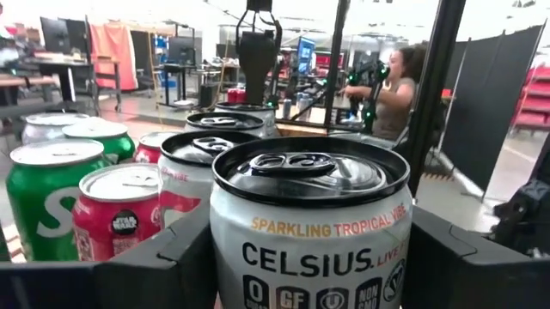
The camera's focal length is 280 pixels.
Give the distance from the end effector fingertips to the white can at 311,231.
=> about 0.047 m
